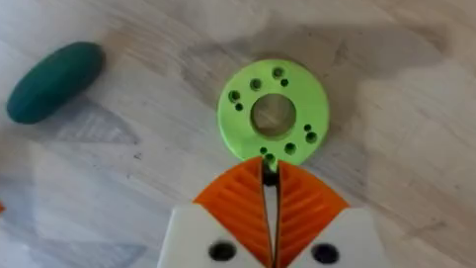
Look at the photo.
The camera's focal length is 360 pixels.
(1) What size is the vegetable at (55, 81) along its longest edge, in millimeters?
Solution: Approximately 88 mm.
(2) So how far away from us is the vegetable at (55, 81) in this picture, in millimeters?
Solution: Approximately 267 mm.
